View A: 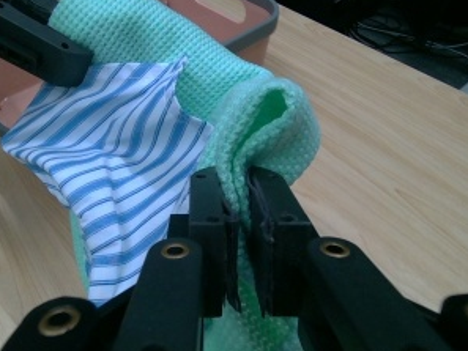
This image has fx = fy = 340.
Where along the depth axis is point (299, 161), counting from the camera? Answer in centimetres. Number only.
10.8

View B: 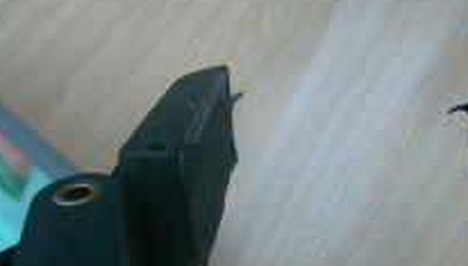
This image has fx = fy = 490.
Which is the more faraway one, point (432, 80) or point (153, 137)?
point (432, 80)

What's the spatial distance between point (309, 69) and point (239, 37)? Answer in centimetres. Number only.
4.6

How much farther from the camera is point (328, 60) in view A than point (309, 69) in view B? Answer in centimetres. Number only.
20.4

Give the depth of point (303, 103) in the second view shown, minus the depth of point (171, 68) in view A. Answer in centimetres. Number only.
8.4

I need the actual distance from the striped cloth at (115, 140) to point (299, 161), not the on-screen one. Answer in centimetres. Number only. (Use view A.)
7.9

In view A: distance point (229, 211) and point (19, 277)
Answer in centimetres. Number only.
22.3

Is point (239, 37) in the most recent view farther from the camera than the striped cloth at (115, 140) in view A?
Yes.

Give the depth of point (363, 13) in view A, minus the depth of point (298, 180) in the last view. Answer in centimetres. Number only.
159.0

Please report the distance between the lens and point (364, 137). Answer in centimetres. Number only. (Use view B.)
20.0

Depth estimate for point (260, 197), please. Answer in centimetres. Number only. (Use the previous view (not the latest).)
8.7

